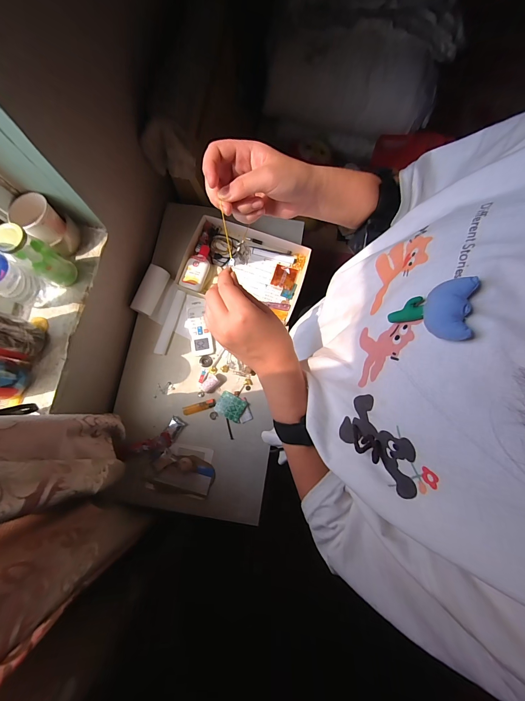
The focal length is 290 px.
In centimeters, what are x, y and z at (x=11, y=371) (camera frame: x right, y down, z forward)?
(-44.0, 3.7, 51.1)

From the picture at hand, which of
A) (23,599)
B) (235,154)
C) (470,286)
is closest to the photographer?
(470,286)

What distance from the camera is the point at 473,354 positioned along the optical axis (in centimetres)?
19.7

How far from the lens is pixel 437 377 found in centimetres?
21.0

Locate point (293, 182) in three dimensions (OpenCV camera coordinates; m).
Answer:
(0.032, -0.174, 0.302)

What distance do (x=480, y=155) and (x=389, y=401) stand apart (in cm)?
28.0

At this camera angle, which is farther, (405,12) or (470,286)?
(405,12)

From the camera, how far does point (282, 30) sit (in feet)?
2.697

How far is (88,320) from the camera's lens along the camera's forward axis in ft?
1.933

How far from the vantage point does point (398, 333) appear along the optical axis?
9.73 inches

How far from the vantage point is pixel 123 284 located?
2.230 feet

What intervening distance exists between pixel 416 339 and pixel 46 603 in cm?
51.1

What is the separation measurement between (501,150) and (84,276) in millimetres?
653

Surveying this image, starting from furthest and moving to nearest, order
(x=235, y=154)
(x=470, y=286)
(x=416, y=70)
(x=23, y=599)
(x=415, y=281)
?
(x=416, y=70) → (x=23, y=599) → (x=235, y=154) → (x=415, y=281) → (x=470, y=286)

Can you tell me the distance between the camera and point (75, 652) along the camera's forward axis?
1.594 feet

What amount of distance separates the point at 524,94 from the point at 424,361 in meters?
2.200

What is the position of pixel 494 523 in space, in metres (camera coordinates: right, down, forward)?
(0.141, 0.105, 0.176)

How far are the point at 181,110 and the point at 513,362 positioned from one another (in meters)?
1.229

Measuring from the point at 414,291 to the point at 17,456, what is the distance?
0.461 m

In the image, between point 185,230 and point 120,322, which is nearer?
point 120,322

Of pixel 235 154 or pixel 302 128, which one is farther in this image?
pixel 302 128

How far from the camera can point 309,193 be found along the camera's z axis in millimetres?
322

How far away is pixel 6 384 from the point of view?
501 millimetres
